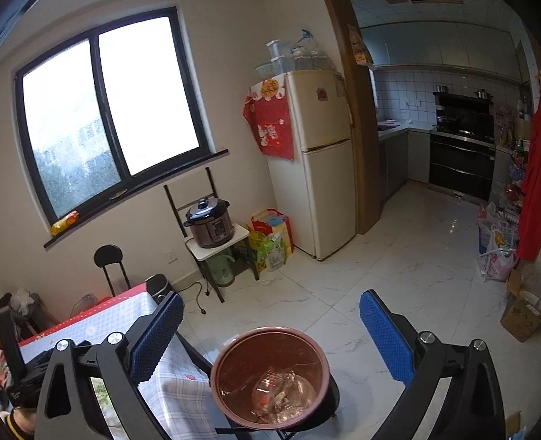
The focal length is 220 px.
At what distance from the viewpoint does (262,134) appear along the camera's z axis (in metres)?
1.511

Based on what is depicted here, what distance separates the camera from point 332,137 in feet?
4.335

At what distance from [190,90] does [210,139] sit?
1.489ft

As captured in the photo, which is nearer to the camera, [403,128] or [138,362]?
[138,362]

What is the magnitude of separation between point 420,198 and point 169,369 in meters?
2.738

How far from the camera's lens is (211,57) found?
1250mm

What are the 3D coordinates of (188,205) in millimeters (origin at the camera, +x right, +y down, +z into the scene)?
(-601, -112, 1529)

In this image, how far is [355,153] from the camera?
1502mm

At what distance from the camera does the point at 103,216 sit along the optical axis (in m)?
1.152

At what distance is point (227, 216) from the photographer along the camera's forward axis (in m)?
1.355

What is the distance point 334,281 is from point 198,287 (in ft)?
3.532

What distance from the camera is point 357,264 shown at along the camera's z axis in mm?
1538

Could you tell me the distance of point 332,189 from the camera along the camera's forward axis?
4.802 ft

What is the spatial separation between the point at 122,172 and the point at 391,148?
252.1cm

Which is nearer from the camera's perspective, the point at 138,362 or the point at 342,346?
the point at 138,362

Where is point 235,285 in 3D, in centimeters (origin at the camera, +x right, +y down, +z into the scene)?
(-27.2, 50.5, 161.2)

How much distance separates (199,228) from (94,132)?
106.3 cm

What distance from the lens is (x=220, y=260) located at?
153.5cm

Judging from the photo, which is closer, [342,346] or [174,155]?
[342,346]

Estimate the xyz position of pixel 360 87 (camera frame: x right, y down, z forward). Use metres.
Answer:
(0.655, -0.976, 1.278)

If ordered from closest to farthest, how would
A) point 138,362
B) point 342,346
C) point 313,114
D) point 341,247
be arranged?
point 138,362, point 342,346, point 313,114, point 341,247

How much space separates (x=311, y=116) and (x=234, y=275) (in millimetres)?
1302

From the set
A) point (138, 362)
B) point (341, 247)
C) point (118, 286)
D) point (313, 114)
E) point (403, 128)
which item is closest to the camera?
point (138, 362)
